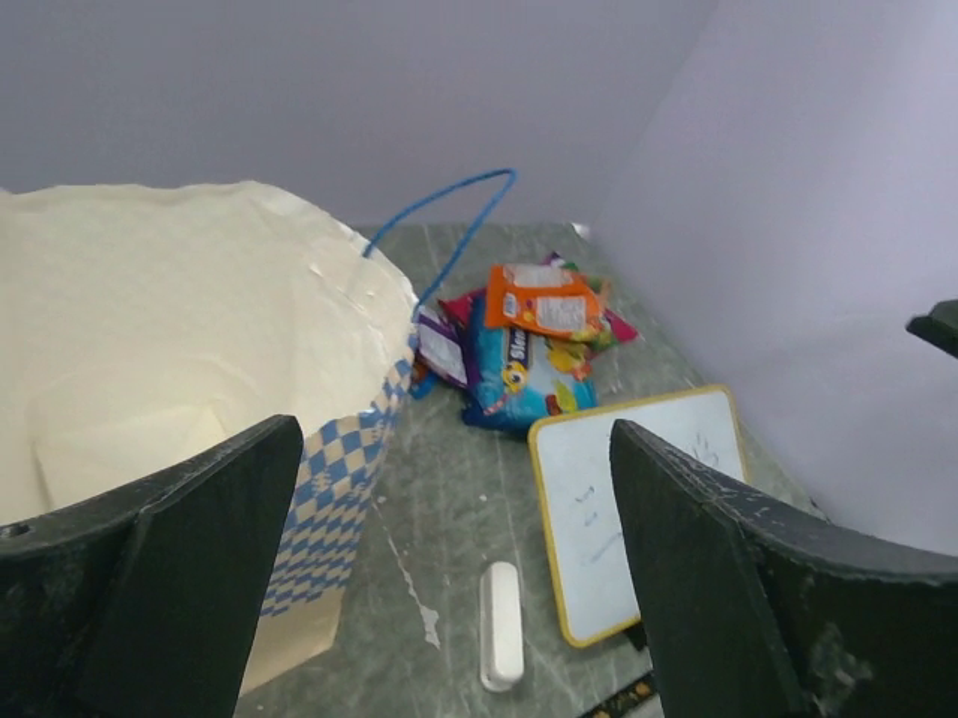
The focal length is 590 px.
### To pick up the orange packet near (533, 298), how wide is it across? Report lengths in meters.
roughly 0.150 meters

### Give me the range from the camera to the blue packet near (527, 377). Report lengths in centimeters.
Maybe 70.0 centimeters.

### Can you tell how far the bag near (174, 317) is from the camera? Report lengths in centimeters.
About 48.4 centimeters.

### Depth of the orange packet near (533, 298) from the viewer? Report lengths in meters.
The camera is 0.752 meters from the orange packet near (533, 298).

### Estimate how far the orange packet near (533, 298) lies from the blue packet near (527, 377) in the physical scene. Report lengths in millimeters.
Close to 113 millimeters.

